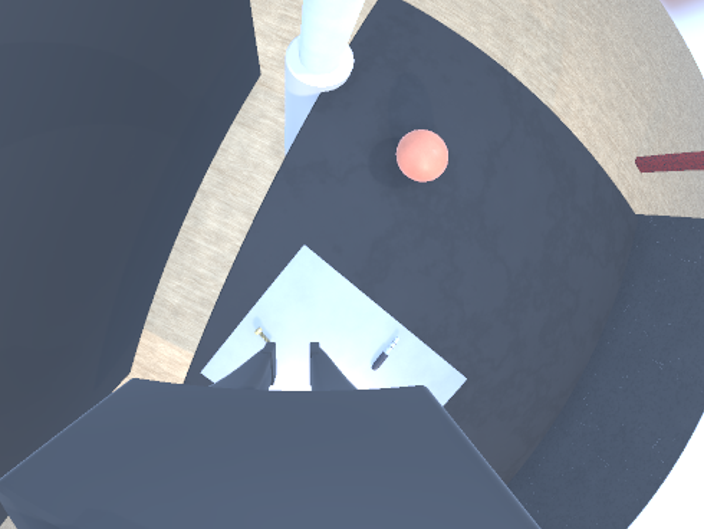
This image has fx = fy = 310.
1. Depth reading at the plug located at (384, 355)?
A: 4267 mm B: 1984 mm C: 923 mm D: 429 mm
D
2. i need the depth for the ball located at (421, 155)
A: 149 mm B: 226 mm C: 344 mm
C
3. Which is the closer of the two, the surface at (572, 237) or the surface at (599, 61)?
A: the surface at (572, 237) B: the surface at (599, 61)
A
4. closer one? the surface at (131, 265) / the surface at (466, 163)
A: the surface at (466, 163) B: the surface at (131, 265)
A
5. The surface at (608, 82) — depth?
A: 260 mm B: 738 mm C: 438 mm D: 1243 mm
D
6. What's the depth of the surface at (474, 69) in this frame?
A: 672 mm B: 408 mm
B
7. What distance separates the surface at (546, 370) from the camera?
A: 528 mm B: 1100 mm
A
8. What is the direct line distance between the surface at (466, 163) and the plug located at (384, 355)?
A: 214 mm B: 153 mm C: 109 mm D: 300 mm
D
